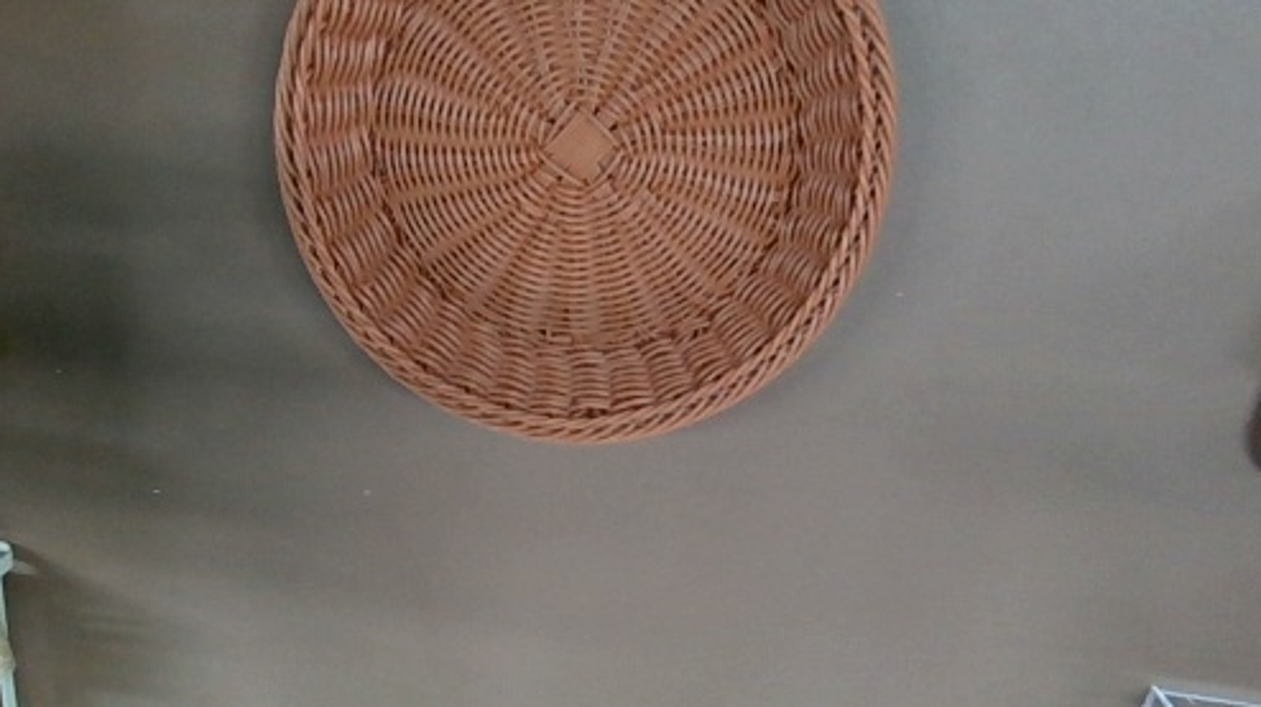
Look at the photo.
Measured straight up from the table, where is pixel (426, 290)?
0.016 metres
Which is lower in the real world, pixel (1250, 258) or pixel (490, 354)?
pixel (1250, 258)
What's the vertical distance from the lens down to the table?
0.534 metres
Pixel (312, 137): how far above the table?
0.040 metres
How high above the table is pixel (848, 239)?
0.058 metres
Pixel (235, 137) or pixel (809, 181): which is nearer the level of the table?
pixel (235, 137)
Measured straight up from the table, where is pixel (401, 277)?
0.022 metres
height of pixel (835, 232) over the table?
0.049 metres
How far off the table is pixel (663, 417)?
0.054 metres
